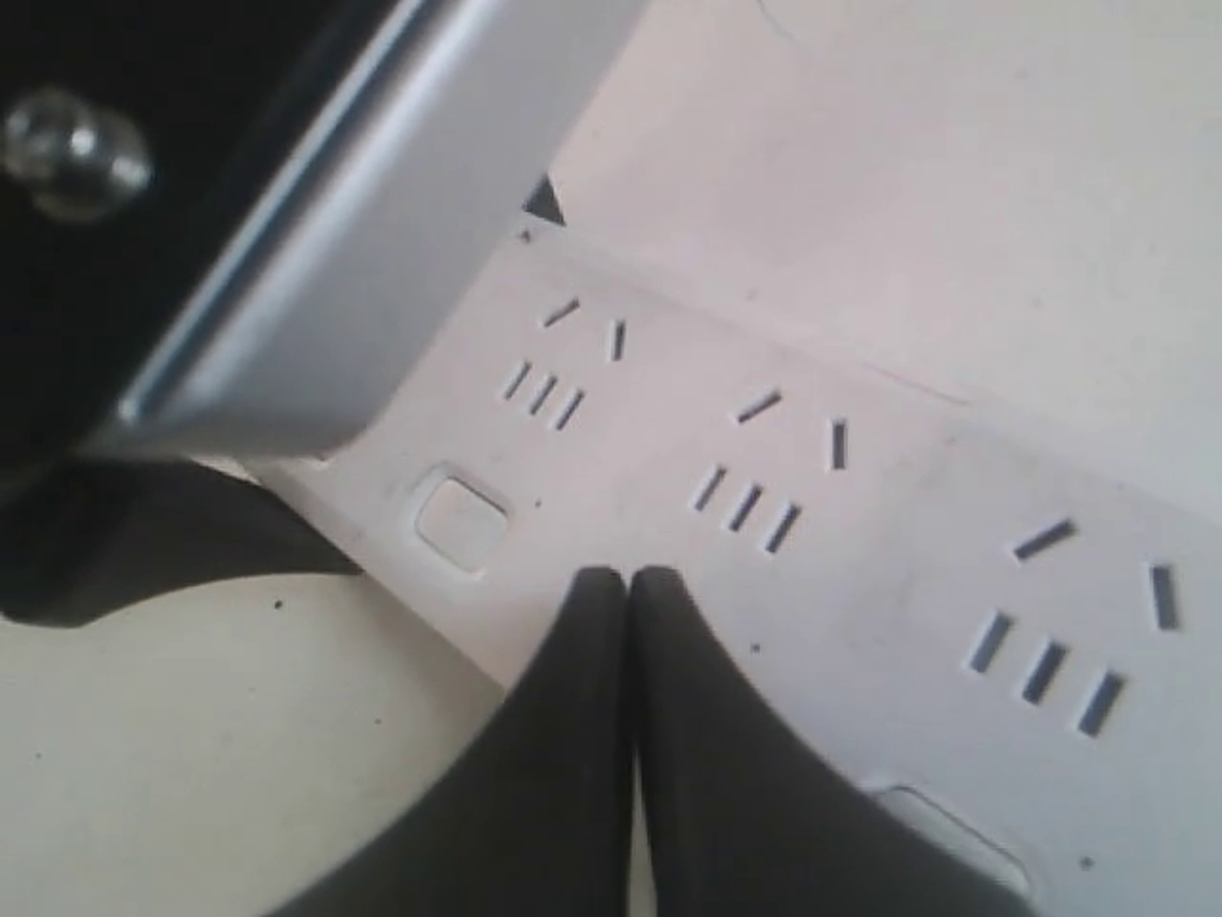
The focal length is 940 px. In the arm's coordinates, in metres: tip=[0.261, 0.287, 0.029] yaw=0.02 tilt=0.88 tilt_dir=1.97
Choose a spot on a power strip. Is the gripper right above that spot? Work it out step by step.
Power strip: at (930, 549)
Where the gripper would land: (663, 692)
Error right in the picture ≈ 0.040 m
Error up in the picture ≈ 0.013 m
Picture right, in the arm's axes = (cos(yaw), sin(yaw)) = (cos(0.02), sin(0.02)) = (1.000, 0.020)
Picture up, in the arm's axes = (-sin(yaw), cos(yaw)) = (-0.020, 1.000)
Move = error right × picture right + error up × picture up = 0.040 × (1.000, 0.020) + 0.013 × (-0.020, 1.000) = (0.040, 0.014) m
New position = tip + move = (0.261, 0.287) + (0.040, 0.014) = (0.301, 0.301) m
Length of the move = √(0.040² + 0.014²) = 0.042 m
Lined up (within 0.02 m)? 0.042 ≥ 0.02, so no
